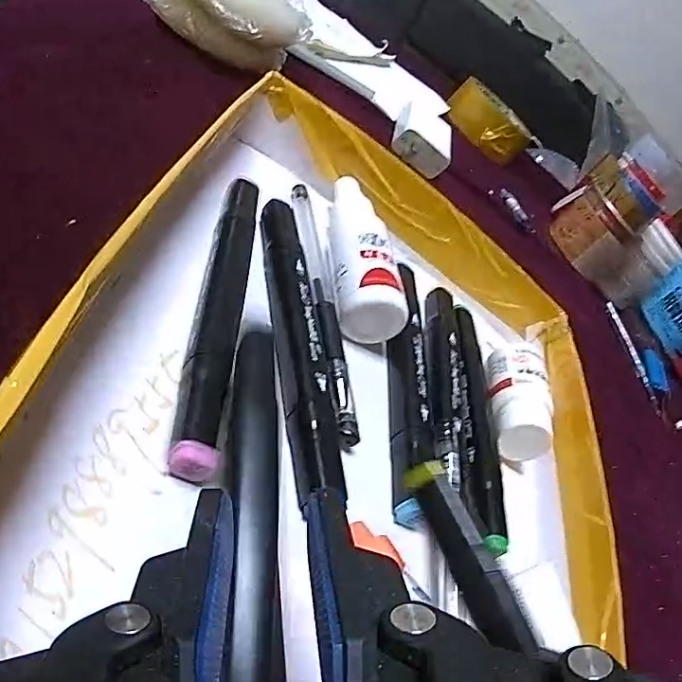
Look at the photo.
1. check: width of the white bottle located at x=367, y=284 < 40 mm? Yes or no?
Yes
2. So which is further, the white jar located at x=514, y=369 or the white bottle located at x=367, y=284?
The white jar
